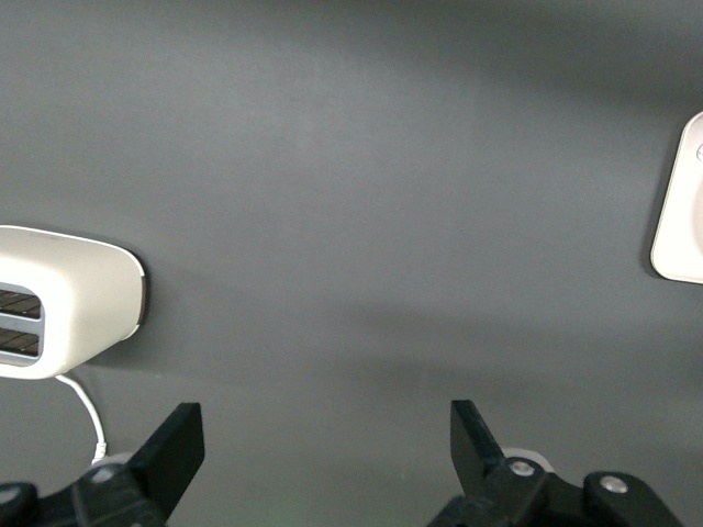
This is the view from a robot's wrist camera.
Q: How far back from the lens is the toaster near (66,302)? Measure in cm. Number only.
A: 43.2
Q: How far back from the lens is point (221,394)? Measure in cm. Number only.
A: 61.7
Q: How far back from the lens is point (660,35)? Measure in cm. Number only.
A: 52.6
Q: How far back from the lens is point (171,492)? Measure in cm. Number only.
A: 12.7
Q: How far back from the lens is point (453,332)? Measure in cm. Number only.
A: 59.5
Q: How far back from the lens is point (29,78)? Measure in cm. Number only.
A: 54.7
